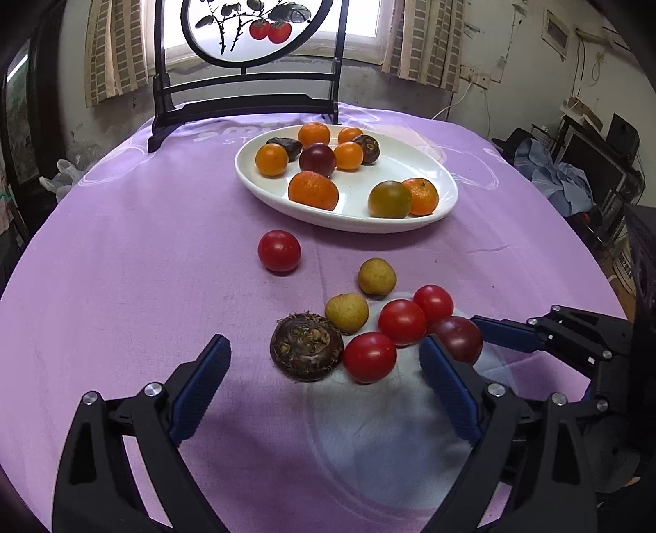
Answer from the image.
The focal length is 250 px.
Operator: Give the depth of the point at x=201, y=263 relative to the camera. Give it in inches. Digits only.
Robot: 7.3
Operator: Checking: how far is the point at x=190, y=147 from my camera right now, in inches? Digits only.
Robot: 12.8
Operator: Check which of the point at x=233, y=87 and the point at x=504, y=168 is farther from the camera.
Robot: point at x=233, y=87
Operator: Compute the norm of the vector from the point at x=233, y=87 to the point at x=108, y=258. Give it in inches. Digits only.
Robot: 39.2
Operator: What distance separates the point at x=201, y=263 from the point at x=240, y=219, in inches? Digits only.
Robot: 2.4
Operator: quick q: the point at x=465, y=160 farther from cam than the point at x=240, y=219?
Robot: yep
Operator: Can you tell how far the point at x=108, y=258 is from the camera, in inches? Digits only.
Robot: 6.8
